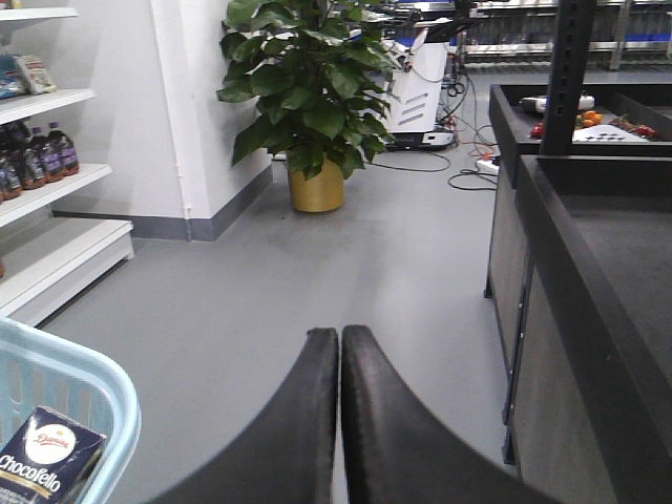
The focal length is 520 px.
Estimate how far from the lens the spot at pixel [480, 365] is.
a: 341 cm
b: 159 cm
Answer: b: 159 cm
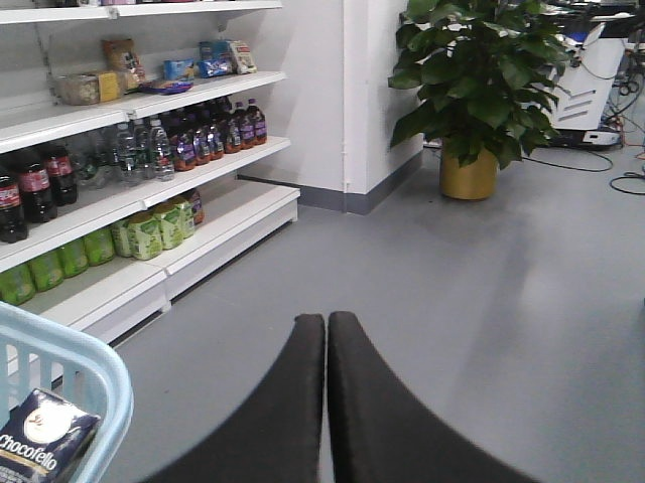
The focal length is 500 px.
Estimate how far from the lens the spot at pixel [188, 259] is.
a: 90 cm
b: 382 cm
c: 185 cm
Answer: c: 185 cm
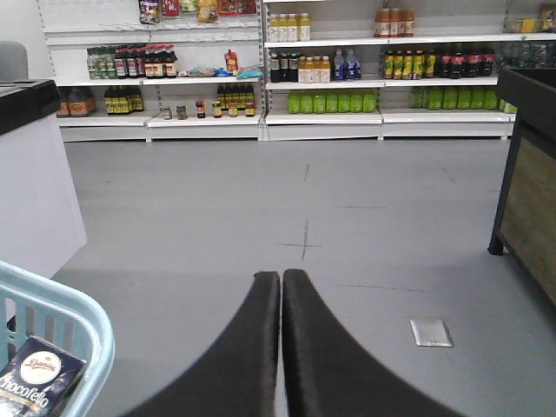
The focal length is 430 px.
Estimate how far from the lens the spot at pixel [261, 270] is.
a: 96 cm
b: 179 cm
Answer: b: 179 cm
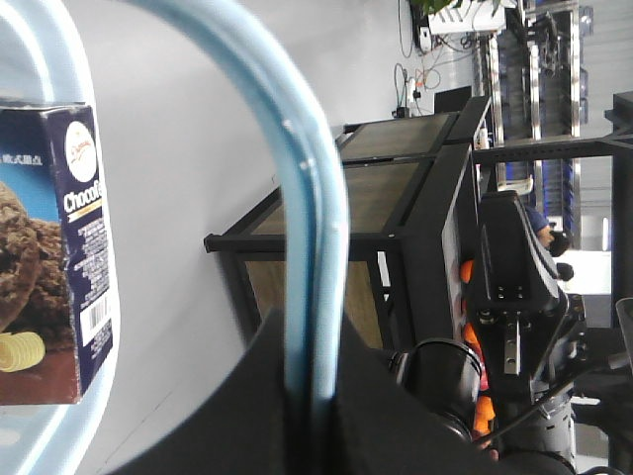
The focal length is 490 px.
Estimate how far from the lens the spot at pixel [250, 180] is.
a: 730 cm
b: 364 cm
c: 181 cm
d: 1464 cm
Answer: c: 181 cm
